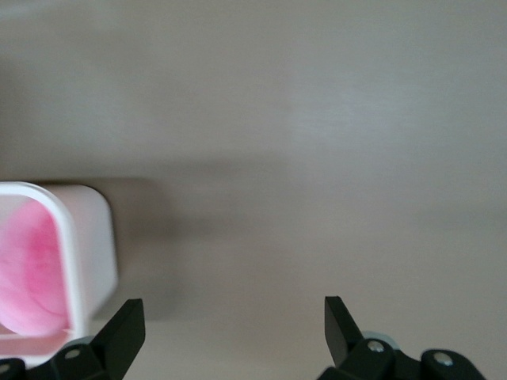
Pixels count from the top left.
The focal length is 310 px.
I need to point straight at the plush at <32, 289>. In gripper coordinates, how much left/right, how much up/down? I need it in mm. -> Move the gripper 268 mm to the left and 89 mm down.
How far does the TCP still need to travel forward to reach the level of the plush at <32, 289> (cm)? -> About 21.3 cm, forward only.
